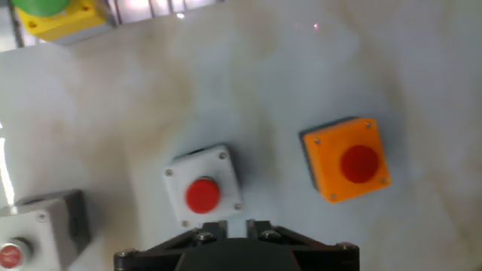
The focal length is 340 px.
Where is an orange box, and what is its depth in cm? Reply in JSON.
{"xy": [346, 159], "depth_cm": 34.9}
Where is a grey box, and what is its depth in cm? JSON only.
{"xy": [203, 189], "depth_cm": 33.0}
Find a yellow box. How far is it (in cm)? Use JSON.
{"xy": [66, 24], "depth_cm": 34.1}
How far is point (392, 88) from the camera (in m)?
0.433
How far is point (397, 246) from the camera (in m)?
0.453
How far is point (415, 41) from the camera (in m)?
0.430
